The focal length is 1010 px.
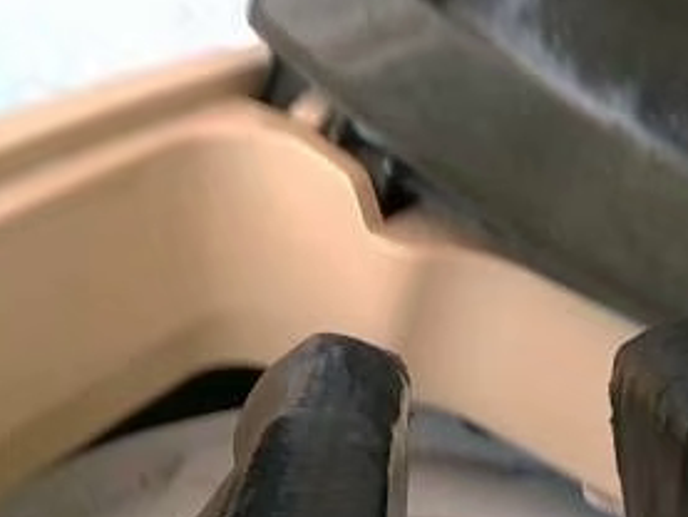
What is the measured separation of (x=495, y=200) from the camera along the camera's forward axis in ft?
1.070

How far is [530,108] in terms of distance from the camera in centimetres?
31.1

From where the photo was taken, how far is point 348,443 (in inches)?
2.96

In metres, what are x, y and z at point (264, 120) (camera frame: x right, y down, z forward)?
(-0.026, -0.046, 0.347)

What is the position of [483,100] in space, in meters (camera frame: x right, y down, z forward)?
(0.044, -0.050, 0.318)

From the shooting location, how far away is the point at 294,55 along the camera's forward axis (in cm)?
35.8

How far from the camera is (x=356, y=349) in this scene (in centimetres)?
9.4

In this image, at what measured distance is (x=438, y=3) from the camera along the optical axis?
12.64 inches

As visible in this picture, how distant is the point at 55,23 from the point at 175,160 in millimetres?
338

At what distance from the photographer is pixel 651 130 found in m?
0.298

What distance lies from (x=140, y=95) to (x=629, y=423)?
10.00 inches

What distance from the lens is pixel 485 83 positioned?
0.317 metres

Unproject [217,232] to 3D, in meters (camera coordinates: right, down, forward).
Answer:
(-0.042, -0.009, 0.352)

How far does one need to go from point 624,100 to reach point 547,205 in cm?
4.0

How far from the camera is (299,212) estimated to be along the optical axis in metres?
0.349

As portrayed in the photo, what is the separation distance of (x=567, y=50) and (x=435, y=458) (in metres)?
0.162
